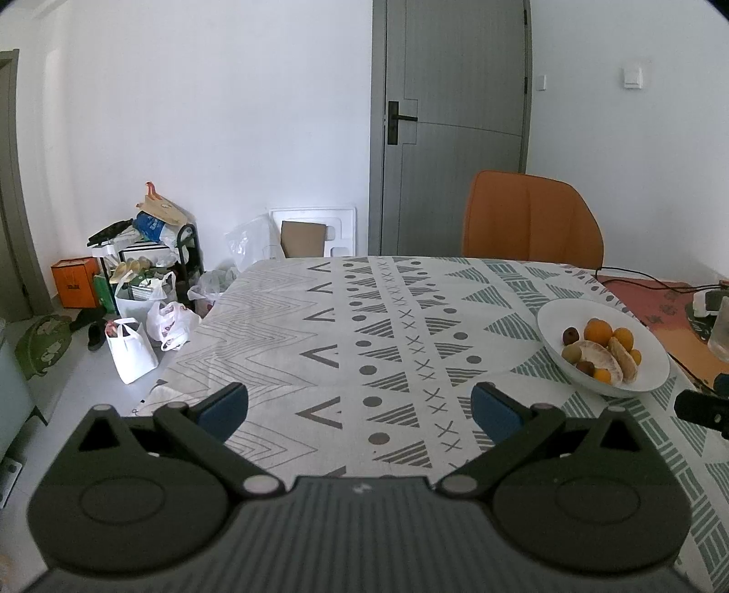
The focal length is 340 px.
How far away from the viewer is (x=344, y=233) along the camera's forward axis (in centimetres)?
185.2

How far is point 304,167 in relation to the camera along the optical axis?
1.696 meters

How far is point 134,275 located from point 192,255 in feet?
1.237

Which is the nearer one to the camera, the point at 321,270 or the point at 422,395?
the point at 422,395

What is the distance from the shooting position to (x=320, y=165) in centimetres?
169.2

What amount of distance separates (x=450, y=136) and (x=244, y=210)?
47.65 inches

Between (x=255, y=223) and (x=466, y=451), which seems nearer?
(x=466, y=451)

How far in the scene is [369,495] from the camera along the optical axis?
56 millimetres

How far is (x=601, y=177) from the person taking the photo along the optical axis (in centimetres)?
106.6

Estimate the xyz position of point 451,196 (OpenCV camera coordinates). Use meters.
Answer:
(0.498, -0.608, 1.785)

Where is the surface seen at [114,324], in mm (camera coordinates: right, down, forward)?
(-1136, 86, 1254)

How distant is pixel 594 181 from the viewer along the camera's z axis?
1.120 meters

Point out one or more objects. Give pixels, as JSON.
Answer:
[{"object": "plate", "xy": [656, 351]}]

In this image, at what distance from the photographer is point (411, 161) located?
5.545 ft

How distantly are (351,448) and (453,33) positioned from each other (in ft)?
6.414

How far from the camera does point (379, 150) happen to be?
1657 millimetres

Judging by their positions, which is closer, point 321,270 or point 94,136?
point 321,270

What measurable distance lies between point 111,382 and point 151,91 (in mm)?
1617
